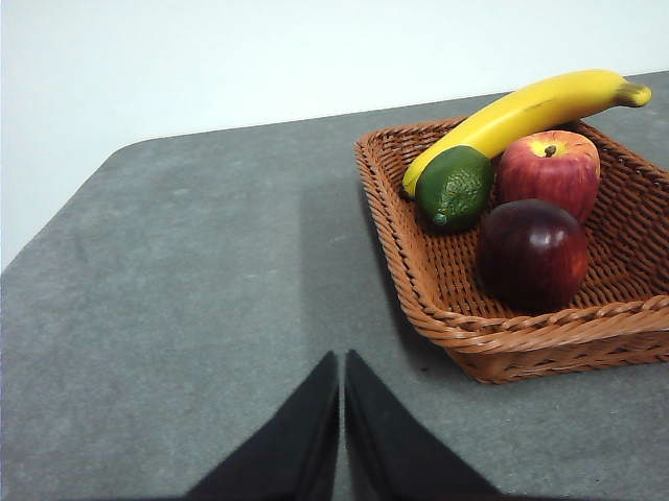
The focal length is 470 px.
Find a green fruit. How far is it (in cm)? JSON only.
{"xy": [454, 185], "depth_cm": 34.8}
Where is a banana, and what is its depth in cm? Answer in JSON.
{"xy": [558, 99], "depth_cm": 38.4}
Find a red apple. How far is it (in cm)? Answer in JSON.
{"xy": [551, 166], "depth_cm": 31.6}
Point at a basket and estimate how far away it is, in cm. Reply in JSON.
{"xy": [614, 324], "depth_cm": 20.6}
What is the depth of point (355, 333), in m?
0.30
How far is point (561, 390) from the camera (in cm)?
25.1
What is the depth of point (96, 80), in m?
0.65
